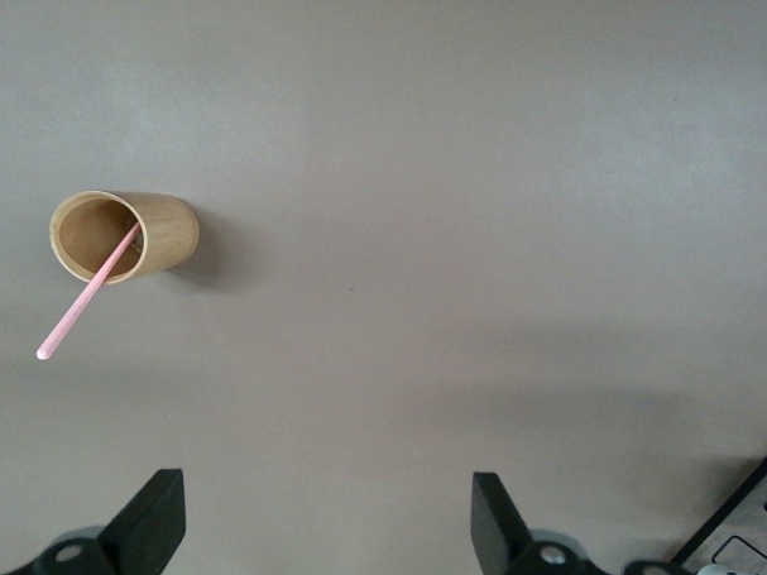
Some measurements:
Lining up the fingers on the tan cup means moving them 9.5 inches to the left and 4.1 inches up.
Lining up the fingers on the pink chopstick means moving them 8.5 inches to the left and 0.4 inches up.
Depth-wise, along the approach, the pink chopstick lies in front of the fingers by 7.7 inches.
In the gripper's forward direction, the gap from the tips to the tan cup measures 12.0 inches.
